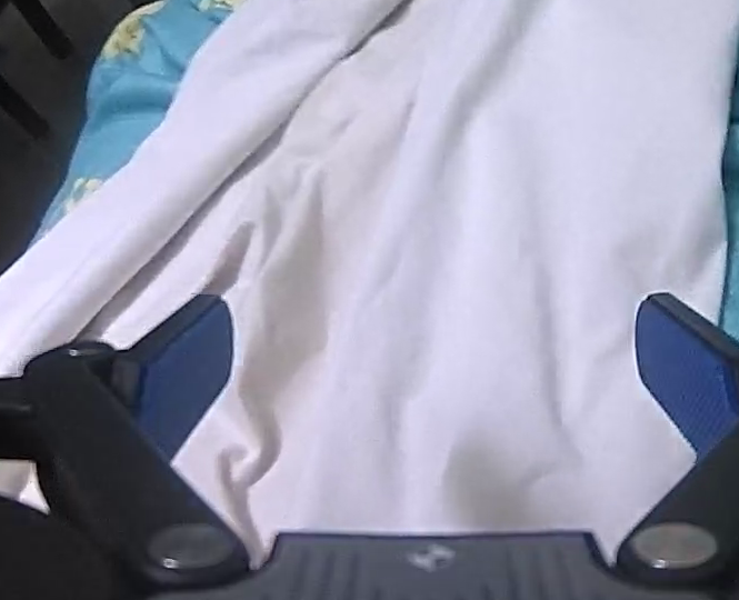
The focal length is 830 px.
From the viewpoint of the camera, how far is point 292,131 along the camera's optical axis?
34.5 centimetres

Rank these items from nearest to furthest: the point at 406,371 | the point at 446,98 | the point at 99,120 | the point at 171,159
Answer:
the point at 406,371, the point at 446,98, the point at 171,159, the point at 99,120

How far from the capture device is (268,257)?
1.029ft

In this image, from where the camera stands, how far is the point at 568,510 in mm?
210

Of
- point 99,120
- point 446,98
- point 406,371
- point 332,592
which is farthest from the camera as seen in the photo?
point 99,120

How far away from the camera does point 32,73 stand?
1.530 metres

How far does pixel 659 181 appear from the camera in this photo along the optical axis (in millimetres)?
247

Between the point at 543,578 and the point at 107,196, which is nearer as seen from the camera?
the point at 543,578

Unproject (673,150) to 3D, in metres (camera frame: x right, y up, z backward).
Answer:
(0.098, 0.046, -0.249)

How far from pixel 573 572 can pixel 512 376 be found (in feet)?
0.594

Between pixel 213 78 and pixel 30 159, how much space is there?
3.690ft

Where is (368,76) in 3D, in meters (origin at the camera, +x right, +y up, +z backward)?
(-0.001, 0.096, -0.345)

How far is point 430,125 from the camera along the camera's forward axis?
307mm

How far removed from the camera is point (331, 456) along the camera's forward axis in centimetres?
25.1

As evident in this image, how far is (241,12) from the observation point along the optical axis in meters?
0.416

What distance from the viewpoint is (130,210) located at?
36.0cm

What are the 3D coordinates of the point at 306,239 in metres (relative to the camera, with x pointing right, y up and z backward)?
(-0.024, 0.023, -0.312)

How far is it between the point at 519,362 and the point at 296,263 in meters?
0.103

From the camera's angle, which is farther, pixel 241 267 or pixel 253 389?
pixel 241 267

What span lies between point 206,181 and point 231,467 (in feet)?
0.450

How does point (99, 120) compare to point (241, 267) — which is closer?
point (241, 267)

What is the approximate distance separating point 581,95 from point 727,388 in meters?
0.197

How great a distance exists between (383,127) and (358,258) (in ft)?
0.200
